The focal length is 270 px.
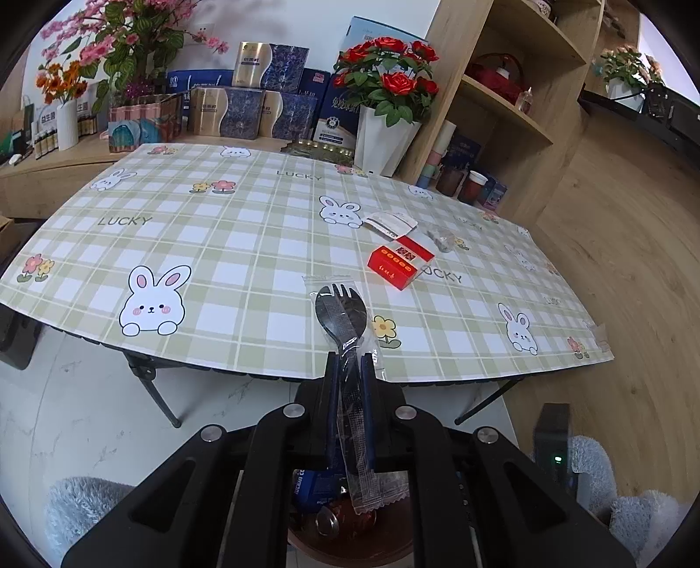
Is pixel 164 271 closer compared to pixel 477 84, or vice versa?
pixel 164 271

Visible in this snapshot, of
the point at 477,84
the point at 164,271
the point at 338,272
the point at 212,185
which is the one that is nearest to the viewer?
the point at 164,271

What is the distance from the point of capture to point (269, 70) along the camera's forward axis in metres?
0.581

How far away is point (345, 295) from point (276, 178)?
39.9cm

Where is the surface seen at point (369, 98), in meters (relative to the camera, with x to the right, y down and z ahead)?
(0.052, -0.469, 0.534)

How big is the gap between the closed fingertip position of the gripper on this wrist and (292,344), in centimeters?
11.4

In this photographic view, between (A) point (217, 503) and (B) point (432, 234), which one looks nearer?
(A) point (217, 503)

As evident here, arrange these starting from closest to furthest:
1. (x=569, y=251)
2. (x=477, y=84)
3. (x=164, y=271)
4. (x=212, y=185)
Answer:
(x=164, y=271)
(x=212, y=185)
(x=477, y=84)
(x=569, y=251)

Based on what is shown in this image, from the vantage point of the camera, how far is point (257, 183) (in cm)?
43.0

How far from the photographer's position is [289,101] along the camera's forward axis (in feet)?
2.209

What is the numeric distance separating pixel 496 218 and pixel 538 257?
18.5 cm

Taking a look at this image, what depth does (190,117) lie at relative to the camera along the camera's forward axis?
0.635m

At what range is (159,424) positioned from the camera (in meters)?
0.491

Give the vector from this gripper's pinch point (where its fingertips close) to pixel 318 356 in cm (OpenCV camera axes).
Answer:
(-2.6, 2.3, 10.2)

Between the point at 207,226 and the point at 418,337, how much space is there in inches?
11.62

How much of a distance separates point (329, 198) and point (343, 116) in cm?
53.1

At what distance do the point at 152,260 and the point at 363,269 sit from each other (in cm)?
25.8

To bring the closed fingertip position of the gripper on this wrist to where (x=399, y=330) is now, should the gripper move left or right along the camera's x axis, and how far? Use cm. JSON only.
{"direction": "right", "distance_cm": 5.5}

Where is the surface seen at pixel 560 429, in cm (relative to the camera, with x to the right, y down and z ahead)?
(15.0, 9.8, 12.7)

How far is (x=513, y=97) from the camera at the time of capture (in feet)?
2.068

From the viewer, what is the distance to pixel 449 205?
658 mm

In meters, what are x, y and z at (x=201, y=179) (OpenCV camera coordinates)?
(-0.259, -0.196, 0.396)

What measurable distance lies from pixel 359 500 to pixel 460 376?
0.659ft

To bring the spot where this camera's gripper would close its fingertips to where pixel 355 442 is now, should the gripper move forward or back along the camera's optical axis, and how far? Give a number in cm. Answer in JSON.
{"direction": "back", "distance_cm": 2.4}

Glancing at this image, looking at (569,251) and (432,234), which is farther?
(569,251)

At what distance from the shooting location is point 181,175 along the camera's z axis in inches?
15.33

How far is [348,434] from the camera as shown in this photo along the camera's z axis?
109 millimetres
